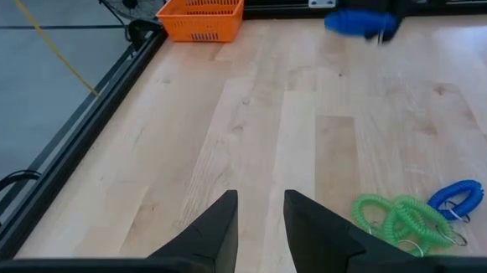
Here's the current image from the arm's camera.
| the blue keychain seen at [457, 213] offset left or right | 7.9 inches to the right |
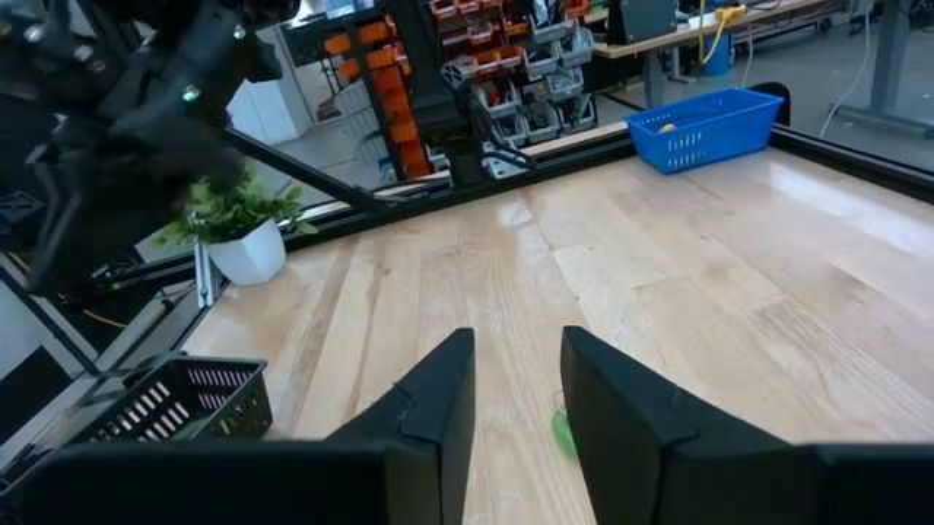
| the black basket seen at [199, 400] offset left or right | 9.3 inches to the left |
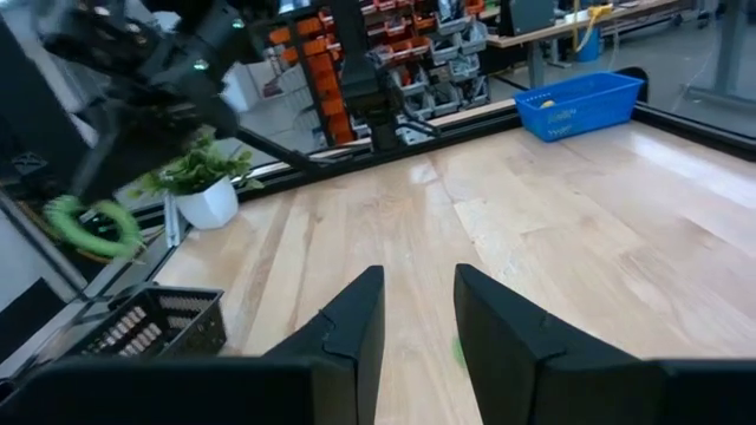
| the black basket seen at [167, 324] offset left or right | 9.1 inches to the left |
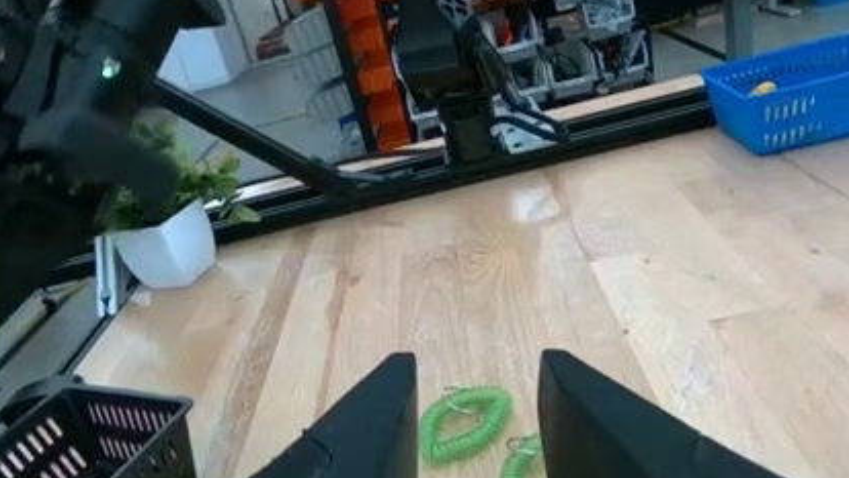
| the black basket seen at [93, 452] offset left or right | 8.1 inches to the left |
